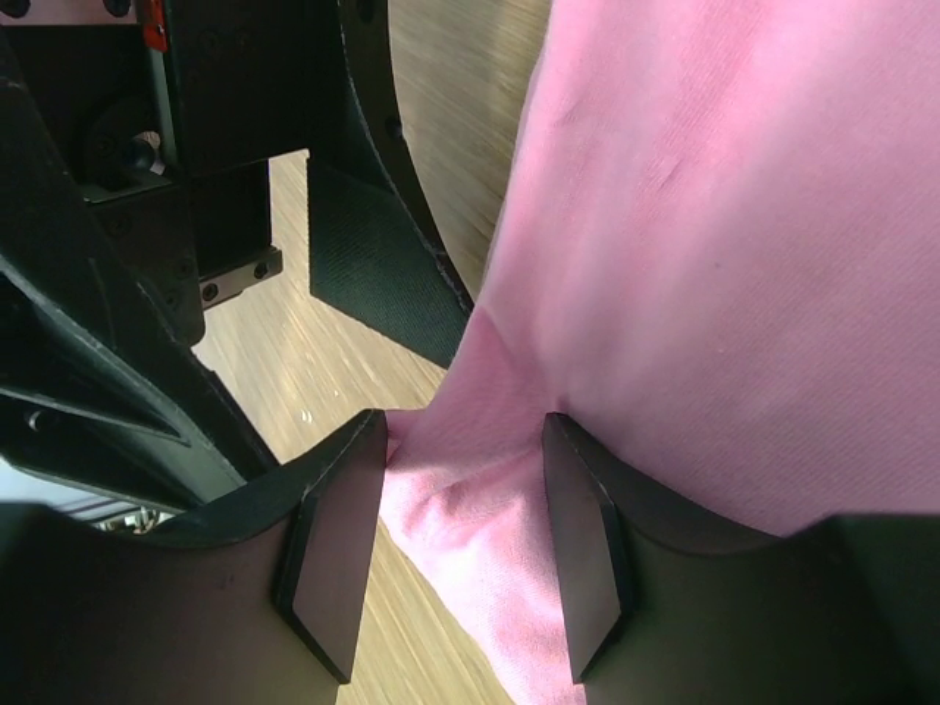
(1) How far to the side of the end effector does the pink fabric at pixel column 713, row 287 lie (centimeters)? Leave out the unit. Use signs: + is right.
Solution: +4.9
